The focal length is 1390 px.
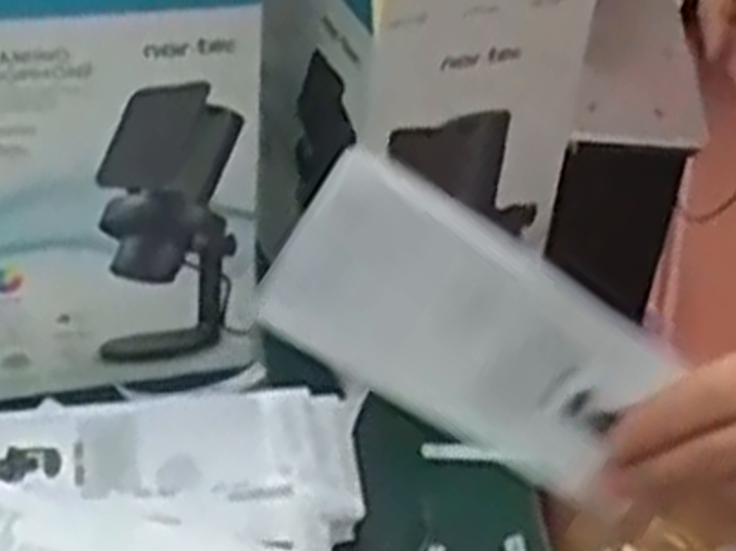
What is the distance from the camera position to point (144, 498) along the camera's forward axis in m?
0.67

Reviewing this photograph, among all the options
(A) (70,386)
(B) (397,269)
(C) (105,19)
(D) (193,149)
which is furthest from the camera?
(A) (70,386)

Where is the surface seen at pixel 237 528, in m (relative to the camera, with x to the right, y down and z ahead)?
(-0.061, 0.118, 0.655)

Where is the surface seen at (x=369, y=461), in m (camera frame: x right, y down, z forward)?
(0.001, 0.094, 0.705)

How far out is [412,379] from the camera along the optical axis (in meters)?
0.54

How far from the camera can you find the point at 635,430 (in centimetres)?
55.8

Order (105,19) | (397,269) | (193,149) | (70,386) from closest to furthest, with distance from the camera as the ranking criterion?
(397,269)
(105,19)
(193,149)
(70,386)

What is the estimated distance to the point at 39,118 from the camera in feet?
2.08

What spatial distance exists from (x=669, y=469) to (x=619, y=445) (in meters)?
0.02

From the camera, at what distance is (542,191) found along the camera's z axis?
2.374ft

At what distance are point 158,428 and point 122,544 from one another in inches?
3.59

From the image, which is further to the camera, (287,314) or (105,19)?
(105,19)

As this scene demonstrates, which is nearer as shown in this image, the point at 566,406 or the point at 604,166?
the point at 566,406

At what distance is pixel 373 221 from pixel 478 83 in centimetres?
16.9

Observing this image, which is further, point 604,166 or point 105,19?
point 604,166

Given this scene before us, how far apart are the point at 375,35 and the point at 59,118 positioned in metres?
0.15

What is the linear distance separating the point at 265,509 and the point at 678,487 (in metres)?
0.21

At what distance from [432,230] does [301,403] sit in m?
0.22

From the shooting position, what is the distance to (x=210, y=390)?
0.73m

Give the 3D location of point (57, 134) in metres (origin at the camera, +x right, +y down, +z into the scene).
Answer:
(-0.139, -0.063, 0.644)

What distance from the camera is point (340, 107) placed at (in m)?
0.66

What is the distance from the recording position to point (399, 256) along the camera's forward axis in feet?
1.71

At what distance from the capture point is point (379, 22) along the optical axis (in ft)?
2.00
